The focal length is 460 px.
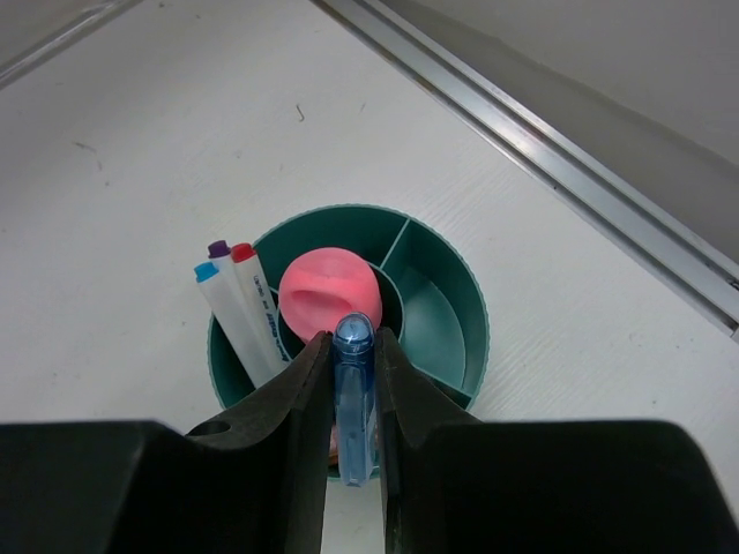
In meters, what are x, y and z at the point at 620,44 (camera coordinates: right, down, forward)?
(0.186, -0.177, 0.338)

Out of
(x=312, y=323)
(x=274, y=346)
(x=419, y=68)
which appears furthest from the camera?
(x=419, y=68)

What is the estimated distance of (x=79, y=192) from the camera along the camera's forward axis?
393mm

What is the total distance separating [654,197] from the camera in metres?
0.379

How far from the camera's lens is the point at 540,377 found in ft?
1.037

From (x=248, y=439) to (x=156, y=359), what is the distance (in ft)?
1.014

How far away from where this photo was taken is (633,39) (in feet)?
1.078

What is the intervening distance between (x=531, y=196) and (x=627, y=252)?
8.5cm

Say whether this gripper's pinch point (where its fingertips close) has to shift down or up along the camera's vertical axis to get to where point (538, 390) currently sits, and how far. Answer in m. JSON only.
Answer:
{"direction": "down", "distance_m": 0.057}

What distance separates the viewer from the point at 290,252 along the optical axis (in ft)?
0.887

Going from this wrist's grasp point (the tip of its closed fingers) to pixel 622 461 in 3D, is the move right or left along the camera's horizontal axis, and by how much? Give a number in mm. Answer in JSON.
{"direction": "right", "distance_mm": 23}

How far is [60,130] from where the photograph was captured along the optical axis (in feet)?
1.371

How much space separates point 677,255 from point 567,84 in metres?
0.169

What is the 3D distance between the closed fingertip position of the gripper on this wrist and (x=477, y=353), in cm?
12.3

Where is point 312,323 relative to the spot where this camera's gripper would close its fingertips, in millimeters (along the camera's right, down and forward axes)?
(-19, -2, 35)

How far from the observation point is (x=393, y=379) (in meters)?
0.099

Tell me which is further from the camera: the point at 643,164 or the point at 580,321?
the point at 643,164

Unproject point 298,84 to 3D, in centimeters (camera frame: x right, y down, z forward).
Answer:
(-6.8, -18.0, 41.8)

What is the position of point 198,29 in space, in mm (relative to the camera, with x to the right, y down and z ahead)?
(-174, -251, 451)

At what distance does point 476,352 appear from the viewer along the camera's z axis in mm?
257

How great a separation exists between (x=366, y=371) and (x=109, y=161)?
377 mm

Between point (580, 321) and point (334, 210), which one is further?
point (580, 321)

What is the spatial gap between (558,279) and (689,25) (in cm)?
18.6

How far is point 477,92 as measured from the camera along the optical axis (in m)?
0.424

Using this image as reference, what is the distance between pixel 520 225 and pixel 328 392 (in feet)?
0.924

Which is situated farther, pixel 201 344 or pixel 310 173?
pixel 310 173

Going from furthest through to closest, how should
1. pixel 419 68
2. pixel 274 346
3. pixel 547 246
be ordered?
pixel 419 68 > pixel 547 246 > pixel 274 346
